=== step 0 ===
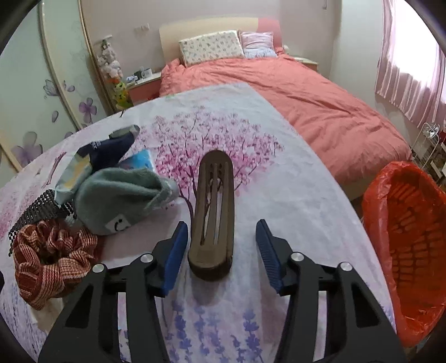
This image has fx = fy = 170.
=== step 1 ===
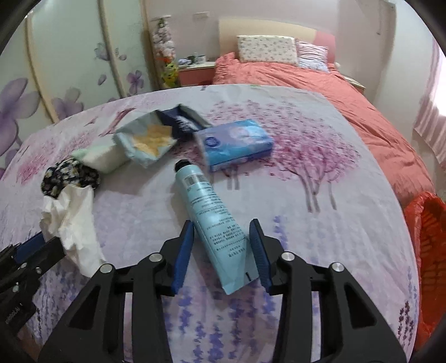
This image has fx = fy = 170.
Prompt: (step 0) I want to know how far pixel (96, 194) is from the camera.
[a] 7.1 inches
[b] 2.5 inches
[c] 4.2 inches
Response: [c]

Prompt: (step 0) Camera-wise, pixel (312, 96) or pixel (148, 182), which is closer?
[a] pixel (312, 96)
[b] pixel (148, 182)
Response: [b]

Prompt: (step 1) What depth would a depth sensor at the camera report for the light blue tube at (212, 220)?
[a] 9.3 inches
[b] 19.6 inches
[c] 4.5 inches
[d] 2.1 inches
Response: [c]

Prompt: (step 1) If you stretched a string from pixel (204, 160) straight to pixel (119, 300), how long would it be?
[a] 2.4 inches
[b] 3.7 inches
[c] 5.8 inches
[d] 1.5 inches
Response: [c]

